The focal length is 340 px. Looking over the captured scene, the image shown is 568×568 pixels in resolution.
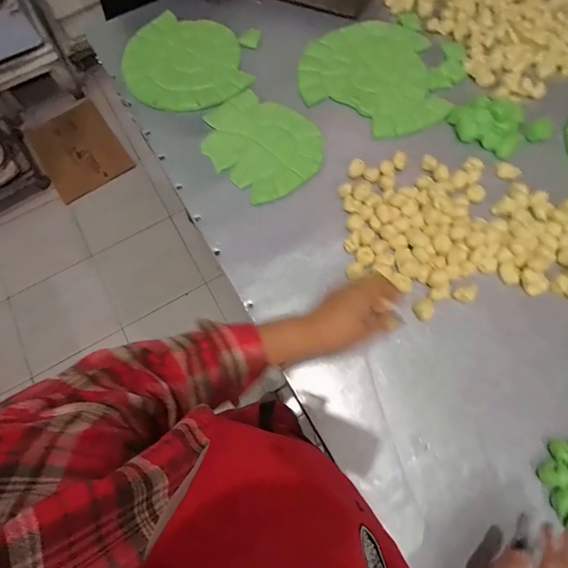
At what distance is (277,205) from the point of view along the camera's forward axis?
25.27 inches

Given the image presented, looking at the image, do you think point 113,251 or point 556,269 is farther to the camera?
point 113,251

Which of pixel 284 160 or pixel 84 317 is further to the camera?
pixel 84 317

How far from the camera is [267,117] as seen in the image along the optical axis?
694 millimetres

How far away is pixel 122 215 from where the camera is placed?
162.6 centimetres

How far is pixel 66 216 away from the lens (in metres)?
1.690

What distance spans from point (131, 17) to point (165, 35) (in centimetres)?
22.3

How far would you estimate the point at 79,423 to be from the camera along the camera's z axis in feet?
0.773

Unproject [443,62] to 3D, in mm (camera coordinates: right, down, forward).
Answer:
(336, -468, 722)

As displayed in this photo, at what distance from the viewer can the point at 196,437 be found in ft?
0.817

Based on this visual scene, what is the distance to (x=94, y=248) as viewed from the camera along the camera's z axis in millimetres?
1597

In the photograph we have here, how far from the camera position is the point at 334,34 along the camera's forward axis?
2.506ft

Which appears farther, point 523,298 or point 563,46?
point 563,46

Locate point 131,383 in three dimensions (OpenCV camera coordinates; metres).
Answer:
(-0.145, 0.095, 0.323)

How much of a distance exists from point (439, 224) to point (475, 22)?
0.534m

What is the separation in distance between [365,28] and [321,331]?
2.416 feet

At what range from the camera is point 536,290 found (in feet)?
1.808

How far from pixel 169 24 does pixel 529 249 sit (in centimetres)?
90.7

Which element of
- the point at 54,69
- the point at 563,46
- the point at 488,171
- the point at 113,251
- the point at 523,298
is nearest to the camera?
the point at 523,298

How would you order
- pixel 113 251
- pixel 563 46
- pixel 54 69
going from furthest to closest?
pixel 54 69, pixel 113 251, pixel 563 46

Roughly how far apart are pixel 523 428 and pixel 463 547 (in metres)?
0.182

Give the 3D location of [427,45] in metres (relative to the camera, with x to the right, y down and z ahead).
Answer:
(0.309, -0.515, 0.737)

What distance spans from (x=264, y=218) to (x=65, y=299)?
140.5 centimetres
